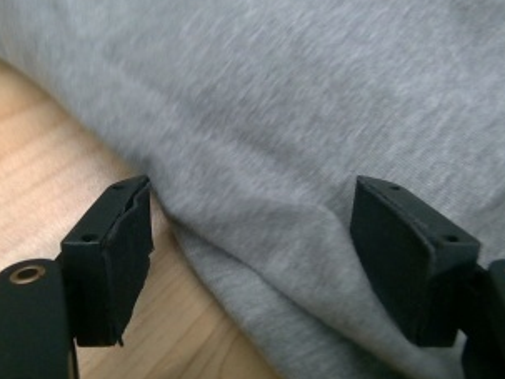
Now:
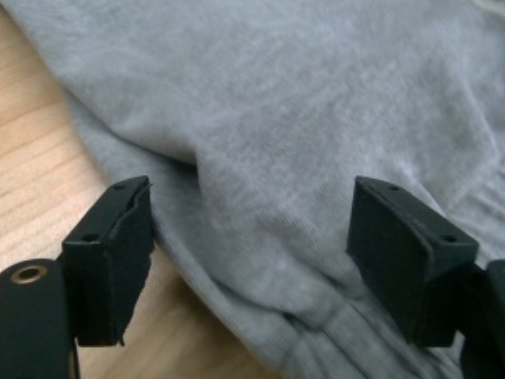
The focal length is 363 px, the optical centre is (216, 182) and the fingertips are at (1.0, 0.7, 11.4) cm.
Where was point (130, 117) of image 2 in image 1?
[120, 127]
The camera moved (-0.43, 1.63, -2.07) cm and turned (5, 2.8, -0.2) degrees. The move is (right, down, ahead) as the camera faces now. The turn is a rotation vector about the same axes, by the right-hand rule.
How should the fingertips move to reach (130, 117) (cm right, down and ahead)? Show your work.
In image 1: (120, 127)
Lens distortion: small
With the camera's turn undone = (120, 127) rotated by (-5, -2.8, 0.2) degrees = (102, 158)
Parallax in y = 158 - 117 = 41 px
Pixels from centre = 158 - 182 = -24 px
Depth = (focal length * move down - pixels from centre * move ahead) / parallax = (363 * 1.63 - (-24) * (-2.07)) / 41 = (591.69 - 49.68) / 41 = 542.01 / 41 = 13.2 cm
Right of the camera = (x - centre x) * depth / focal length = (130 - 216) * 13.2 / 363 = -3.1 cm
Down from the camera = (y - centre y) * depth / focal length = (117 - 182) * 13.2 / 363 = -2.4 cm
Offset = (right, down, depth) - fingertips = (-3.1, -2.4, 13.2) - (1.0, 0.7, 11.4) = (-4.1, -3.1, 1.8) cm
If I closed now, would that point be between the fingertips? no
